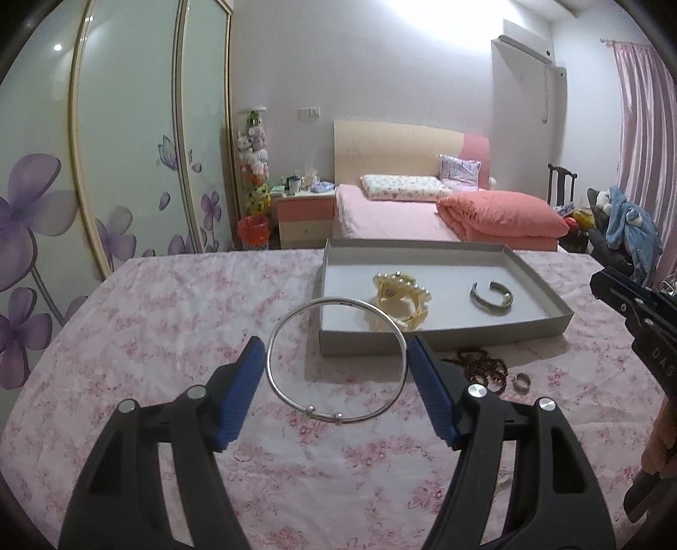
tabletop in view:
Yes.
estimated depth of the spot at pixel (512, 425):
56 mm.
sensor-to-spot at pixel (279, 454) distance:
159 mm.
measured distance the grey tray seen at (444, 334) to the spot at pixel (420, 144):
2201 mm.
